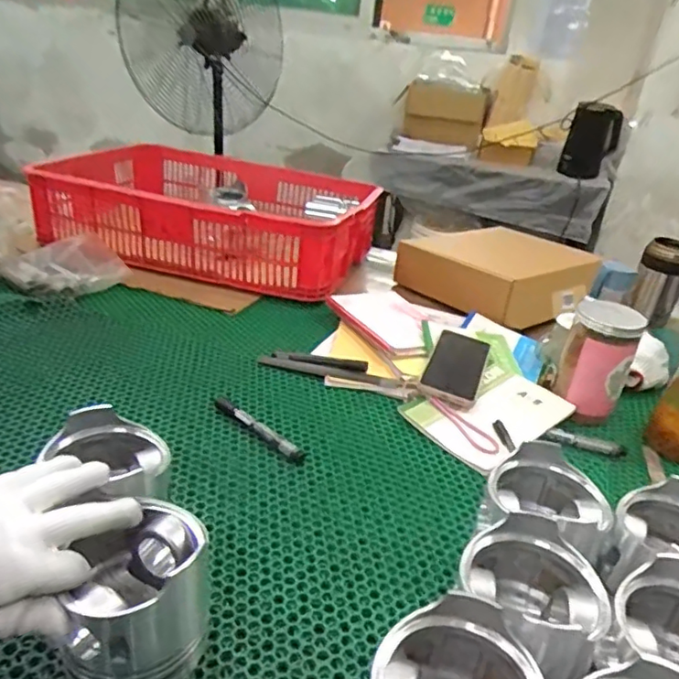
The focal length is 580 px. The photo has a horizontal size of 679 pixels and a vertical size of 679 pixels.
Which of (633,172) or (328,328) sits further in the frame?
(633,172)

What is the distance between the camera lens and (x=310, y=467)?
2.074 ft

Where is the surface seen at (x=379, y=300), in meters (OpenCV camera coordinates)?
(0.069, -0.067, 1.001)

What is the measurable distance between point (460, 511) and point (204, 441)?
0.288 metres

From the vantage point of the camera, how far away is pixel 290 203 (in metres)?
1.276

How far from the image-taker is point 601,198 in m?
2.116

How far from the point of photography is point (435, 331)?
0.868 metres

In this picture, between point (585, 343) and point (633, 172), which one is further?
point (633, 172)

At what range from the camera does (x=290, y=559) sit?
520 mm

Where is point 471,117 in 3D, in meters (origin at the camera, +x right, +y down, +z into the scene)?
(0.548, -0.920, 2.411)

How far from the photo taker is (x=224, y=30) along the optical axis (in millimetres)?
1859

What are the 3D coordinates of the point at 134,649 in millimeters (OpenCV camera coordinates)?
(-130, 196, 369)

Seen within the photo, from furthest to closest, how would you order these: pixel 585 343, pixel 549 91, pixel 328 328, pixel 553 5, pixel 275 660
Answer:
1. pixel 549 91
2. pixel 553 5
3. pixel 328 328
4. pixel 585 343
5. pixel 275 660

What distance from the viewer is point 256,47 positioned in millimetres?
1959

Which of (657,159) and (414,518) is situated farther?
(657,159)

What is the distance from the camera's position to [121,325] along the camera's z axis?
2.801ft

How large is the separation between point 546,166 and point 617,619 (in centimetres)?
207.7

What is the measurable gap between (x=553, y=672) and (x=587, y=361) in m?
0.441

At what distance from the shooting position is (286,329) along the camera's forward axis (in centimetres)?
91.2

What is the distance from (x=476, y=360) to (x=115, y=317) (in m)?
0.543

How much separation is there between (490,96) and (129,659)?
246.9 cm

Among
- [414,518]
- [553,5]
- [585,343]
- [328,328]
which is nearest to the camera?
[414,518]

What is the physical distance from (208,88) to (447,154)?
905 mm
